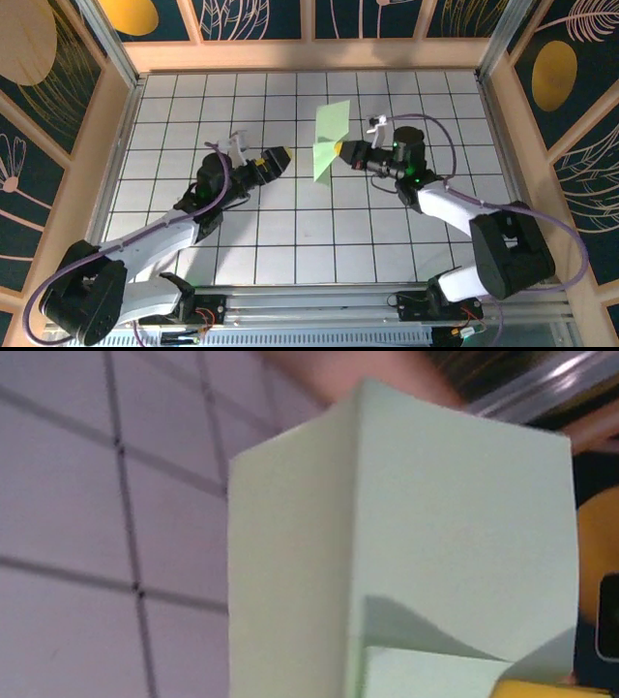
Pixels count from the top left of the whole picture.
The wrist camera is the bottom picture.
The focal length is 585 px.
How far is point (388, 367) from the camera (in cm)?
69.7
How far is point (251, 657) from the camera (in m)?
0.215
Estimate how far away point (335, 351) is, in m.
0.647
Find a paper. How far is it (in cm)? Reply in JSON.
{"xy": [394, 591], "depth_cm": 19.9}
